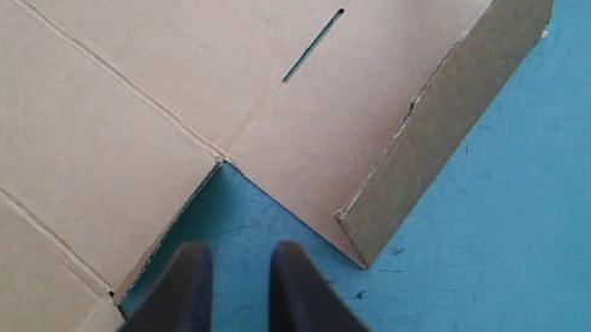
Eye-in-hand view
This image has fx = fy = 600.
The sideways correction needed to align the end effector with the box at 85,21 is 9.7 centimeters left.
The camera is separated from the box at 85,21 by 39.7 centimeters.
